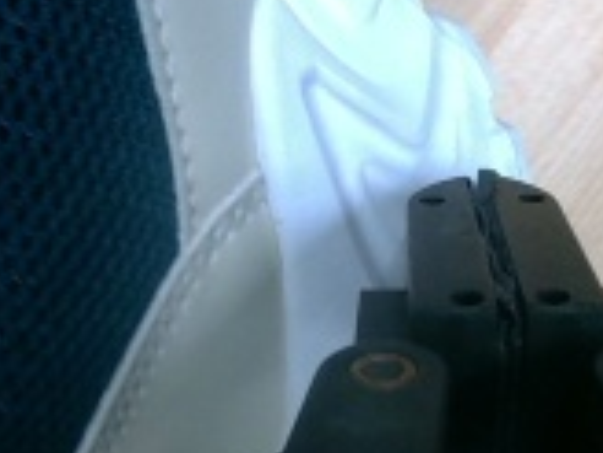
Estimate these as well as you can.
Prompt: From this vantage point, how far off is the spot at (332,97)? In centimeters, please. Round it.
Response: 13 cm.

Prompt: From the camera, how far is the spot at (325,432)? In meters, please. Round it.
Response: 0.07 m.

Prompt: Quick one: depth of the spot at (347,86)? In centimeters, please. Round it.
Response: 13 cm.

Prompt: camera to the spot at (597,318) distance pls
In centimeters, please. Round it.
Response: 8 cm.

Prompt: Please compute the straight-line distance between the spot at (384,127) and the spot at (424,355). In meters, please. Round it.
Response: 0.07 m.

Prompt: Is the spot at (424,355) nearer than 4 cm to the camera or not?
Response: No.

